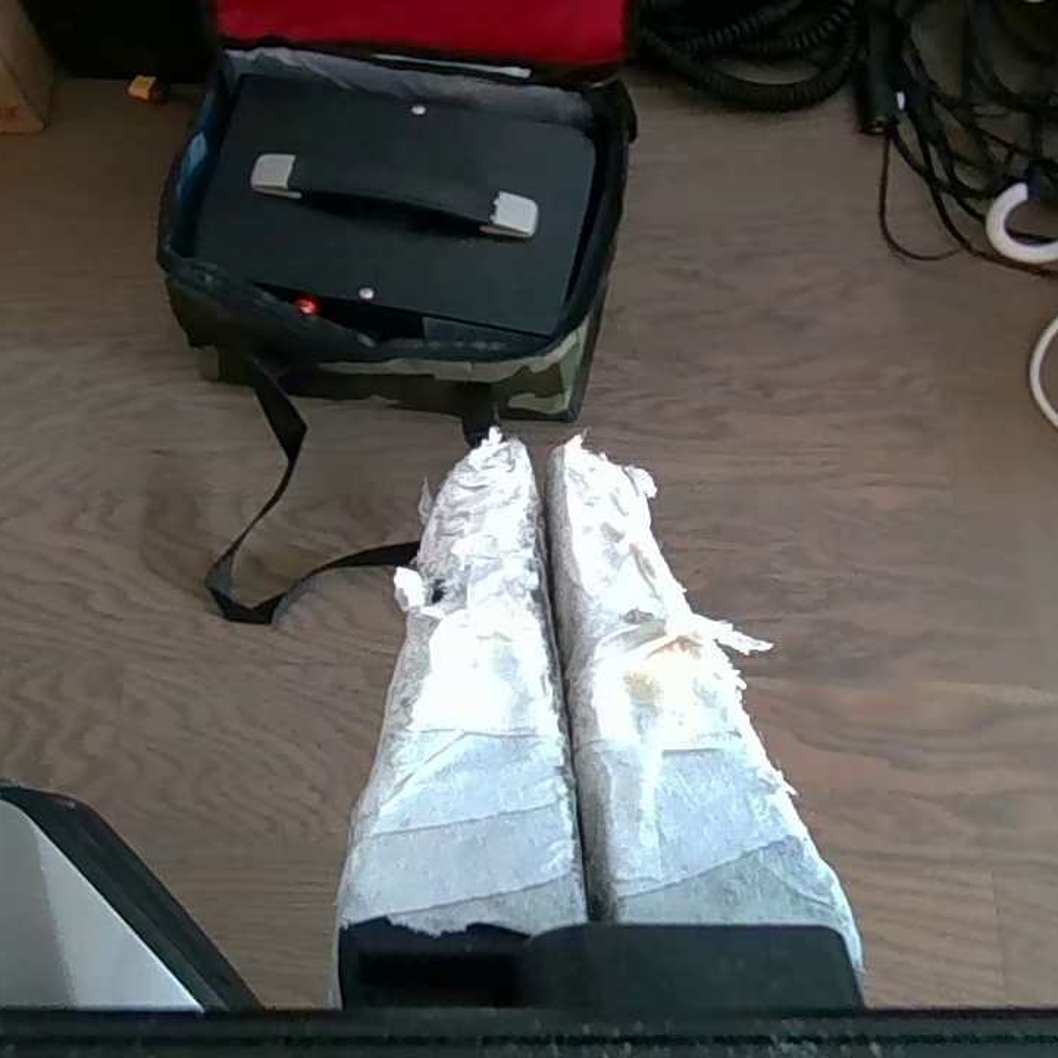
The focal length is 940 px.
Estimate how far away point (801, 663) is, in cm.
68.9
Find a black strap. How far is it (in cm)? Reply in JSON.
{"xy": [475, 394], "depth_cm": 65.0}
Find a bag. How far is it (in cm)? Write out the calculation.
Position in the image: (376, 254)
Edge pixels: (174, 312), (601, 312)
Span in pixels = 601 − 174 = 427 px
Physical span ≈ 28.6 cm
Depth = focal length × physical span / span in pixels = 940 × 28.6 / 427 = 63.0 cm
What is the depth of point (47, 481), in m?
0.743
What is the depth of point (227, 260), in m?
0.627
